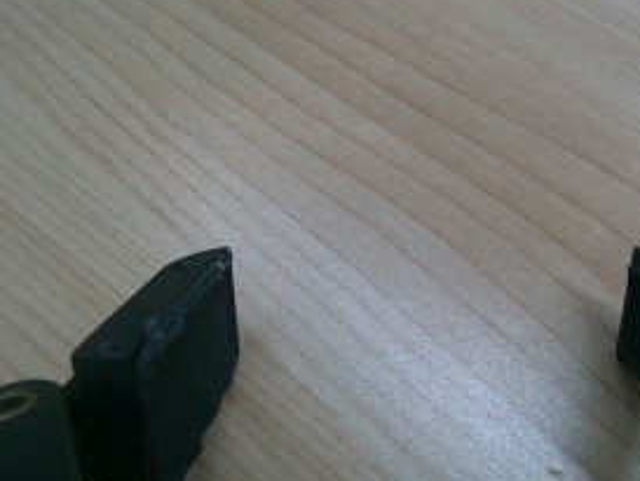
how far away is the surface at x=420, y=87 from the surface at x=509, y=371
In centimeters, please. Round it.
roughly 8 cm
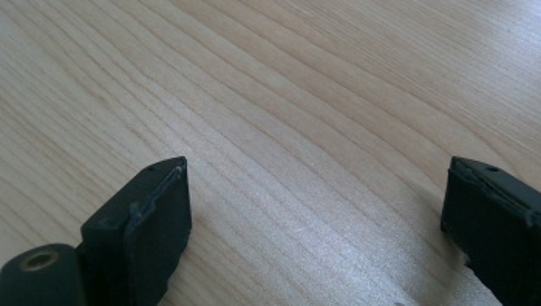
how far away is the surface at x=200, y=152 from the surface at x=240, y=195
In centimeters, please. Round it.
roughly 2 cm
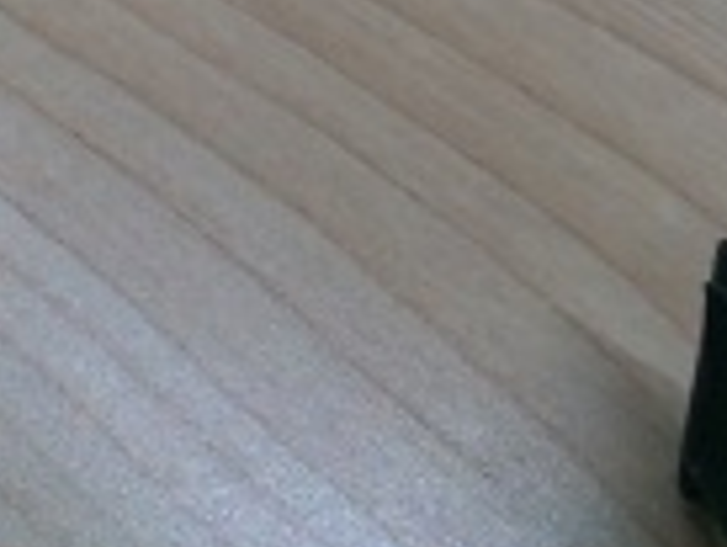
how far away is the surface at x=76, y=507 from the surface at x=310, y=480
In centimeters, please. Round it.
roughly 2 cm
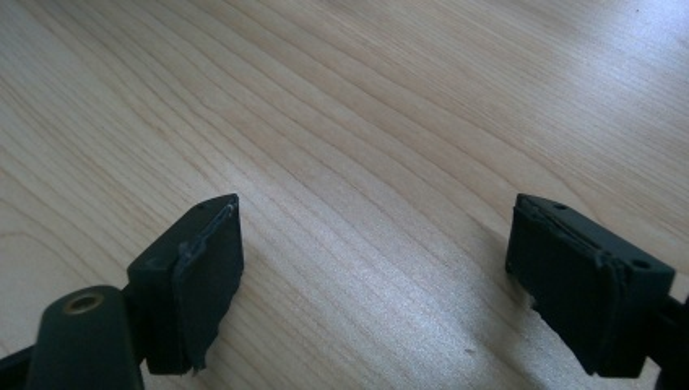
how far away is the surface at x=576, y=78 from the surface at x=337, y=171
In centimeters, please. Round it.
roughly 10 cm
